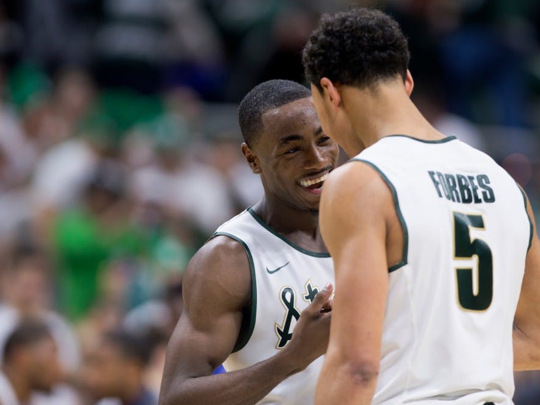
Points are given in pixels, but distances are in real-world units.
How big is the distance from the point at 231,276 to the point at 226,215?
553 inches

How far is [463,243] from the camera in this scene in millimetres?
6165

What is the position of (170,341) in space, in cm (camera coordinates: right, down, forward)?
(-37, 52, 740)

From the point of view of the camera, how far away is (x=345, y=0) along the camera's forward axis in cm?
2523

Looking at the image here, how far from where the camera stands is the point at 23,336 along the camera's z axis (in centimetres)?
1435

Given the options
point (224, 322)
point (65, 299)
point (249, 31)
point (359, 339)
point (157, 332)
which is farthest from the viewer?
point (249, 31)

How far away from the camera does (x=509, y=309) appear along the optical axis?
6.50 metres

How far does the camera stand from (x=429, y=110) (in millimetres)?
19601

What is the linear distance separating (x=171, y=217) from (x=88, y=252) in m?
1.50

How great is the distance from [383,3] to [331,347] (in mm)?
11659

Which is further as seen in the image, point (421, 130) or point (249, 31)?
point (249, 31)

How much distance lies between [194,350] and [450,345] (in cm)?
144

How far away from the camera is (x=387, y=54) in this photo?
6.37 meters

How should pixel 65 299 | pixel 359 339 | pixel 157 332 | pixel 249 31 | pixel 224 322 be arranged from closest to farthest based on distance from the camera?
pixel 359 339 → pixel 224 322 → pixel 157 332 → pixel 65 299 → pixel 249 31

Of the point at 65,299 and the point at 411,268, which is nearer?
the point at 411,268

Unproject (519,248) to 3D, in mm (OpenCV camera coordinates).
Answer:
(823, 152, 6492)

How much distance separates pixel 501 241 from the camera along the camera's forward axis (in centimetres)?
637

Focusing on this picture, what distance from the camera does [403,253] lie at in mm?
5990

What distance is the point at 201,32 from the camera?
26.1m

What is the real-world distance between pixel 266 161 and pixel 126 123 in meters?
17.0

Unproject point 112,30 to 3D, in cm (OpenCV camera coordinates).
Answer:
(-205, -224, 2565)

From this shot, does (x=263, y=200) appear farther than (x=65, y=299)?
No

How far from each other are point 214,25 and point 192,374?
19750mm
